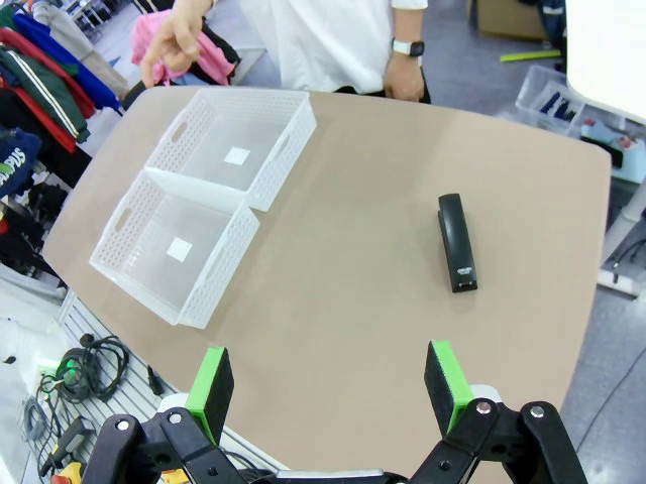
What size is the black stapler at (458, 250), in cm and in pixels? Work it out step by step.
Physical size ≈ 12.2 cm
Opposite edges: (447, 194), (466, 291)
Apparent size = √((466 − 447)² + (291 − 194)²) = 99 px
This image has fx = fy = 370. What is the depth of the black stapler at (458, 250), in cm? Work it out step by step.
Depth = focal length × physical size / apparent size = 370 × 12.2 / 99 = 45.6 cm
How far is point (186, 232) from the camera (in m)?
0.64
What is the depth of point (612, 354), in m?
1.02
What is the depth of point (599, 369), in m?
1.03
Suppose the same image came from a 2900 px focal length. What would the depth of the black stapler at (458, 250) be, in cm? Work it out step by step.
Depth = focal length × physical size / apparent size = 2900 × 12.2 / 99 = 357.4 cm
